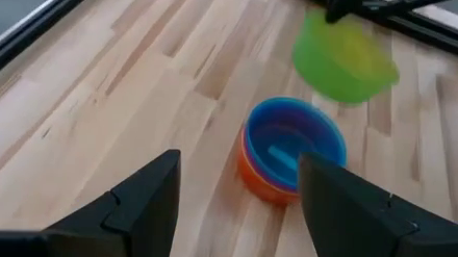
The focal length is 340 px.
Image vertical correction to aim the fingers at the orange bowl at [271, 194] - Down
lateral move to align with the orange bowl - 2 inches right
